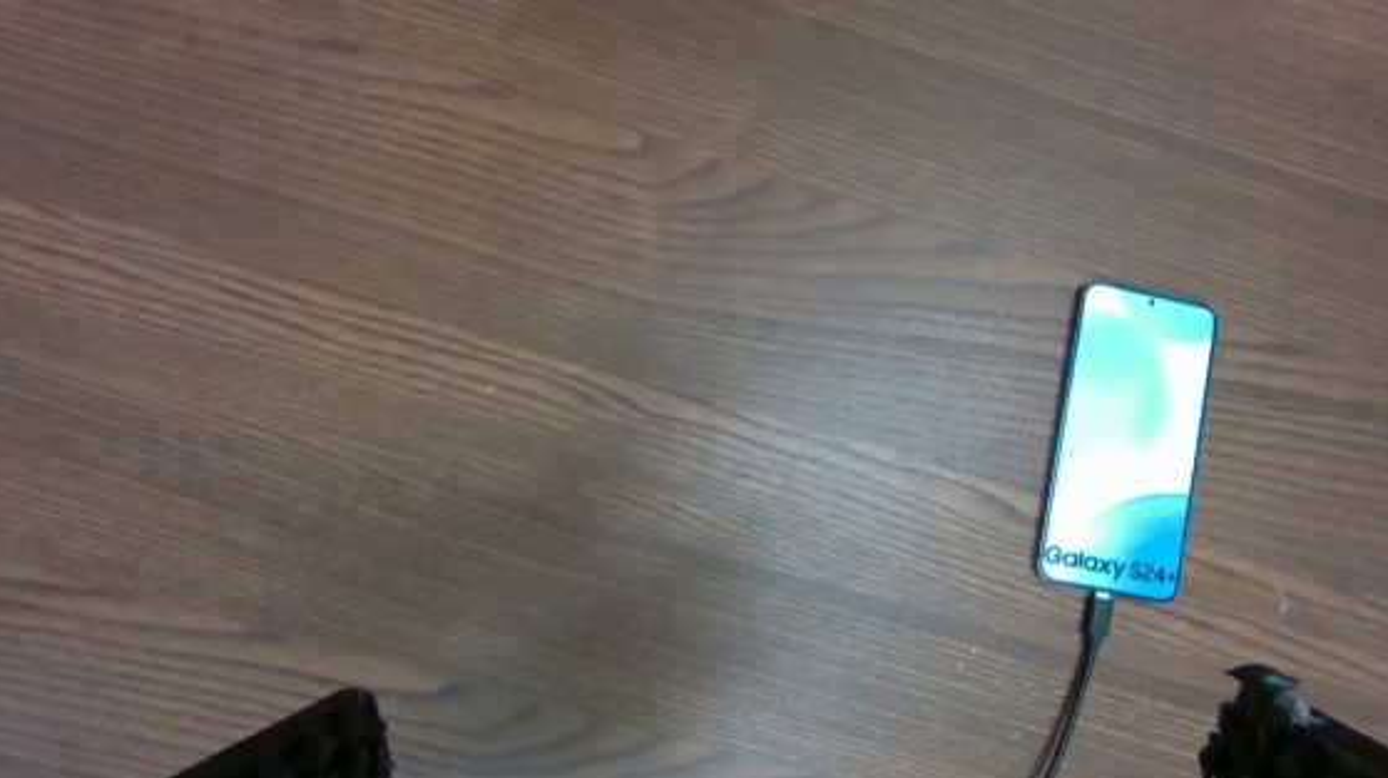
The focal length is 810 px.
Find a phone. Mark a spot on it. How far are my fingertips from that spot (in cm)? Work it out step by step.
Where the fingertips would meet: at (769, 735), depth ≈ 9.5 cm
Phone: at (1120, 483), depth ≈ 41.2 cm
Ahead = object depth - fingertip depth = 41.2 - 9.5 = 31.7 cm
Right of the fingertips ≈ 17.6 cm
Down from the fingertips ≈ -1.6 cm
Total distance = √(ahead² + right² + down²) = √(31.7² + 17.6² + (-1.6)²) = 36.3 cm
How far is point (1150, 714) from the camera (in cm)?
41.5
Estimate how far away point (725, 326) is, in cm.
40.5
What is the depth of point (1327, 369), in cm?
43.7
